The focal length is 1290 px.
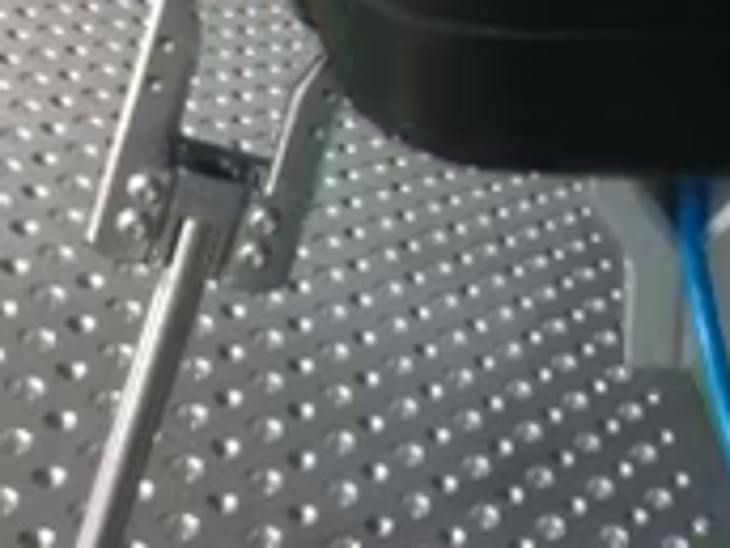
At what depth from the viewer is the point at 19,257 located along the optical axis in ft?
1.270

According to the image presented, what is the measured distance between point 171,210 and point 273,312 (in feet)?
0.600

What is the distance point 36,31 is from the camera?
50.3 cm

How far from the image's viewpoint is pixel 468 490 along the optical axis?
0.359 m

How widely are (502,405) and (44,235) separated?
0.144 meters

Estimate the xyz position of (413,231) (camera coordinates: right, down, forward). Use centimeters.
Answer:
(1.7, -1.5, 46.7)

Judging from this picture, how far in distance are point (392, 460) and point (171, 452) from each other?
60 millimetres

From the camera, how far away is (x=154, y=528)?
317 mm

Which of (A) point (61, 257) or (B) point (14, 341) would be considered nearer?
(B) point (14, 341)

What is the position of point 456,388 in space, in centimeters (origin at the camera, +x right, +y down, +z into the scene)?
(2.8, 3.5, 39.7)

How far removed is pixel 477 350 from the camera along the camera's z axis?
41.7cm

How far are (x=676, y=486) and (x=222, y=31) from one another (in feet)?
0.923

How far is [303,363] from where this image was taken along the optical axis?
0.386 metres

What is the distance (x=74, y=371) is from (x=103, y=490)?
0.353ft

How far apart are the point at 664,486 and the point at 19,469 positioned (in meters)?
0.184

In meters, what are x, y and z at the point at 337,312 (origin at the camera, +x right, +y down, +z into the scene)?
(-0.008, 0.012, 0.414)

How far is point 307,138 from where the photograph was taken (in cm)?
21.3

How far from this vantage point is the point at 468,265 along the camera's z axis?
0.458 metres

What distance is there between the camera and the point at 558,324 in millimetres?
446
